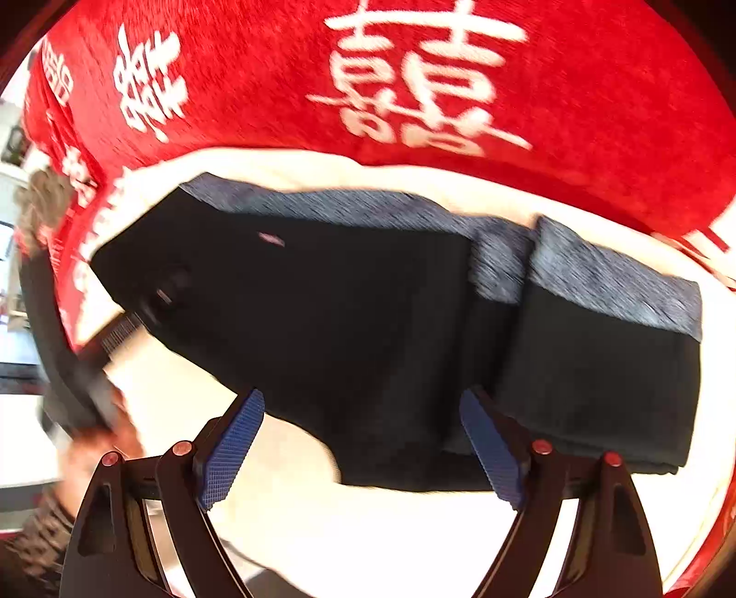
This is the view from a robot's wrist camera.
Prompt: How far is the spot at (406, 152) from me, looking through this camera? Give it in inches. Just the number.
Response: 9

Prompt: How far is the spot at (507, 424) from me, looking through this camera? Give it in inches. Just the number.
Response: 3

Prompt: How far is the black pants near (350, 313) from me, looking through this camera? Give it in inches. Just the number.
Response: 8

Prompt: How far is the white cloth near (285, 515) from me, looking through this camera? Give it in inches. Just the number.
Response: 8

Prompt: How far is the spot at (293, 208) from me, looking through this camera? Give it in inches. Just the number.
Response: 9

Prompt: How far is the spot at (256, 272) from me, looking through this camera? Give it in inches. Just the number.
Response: 9

